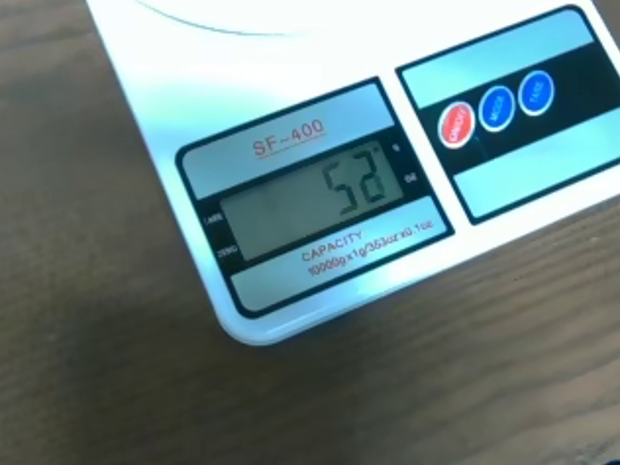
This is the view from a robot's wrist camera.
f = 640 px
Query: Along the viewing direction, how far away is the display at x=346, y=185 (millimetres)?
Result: Looks like 191 mm.
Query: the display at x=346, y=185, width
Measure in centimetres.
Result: About 2.0 cm.
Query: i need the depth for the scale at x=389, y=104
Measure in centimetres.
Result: The depth is 19.7 cm.
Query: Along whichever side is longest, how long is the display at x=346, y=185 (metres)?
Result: 0.051 m or so.
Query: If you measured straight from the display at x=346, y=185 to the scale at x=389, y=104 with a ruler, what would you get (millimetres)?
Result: Straight line: 30 mm.
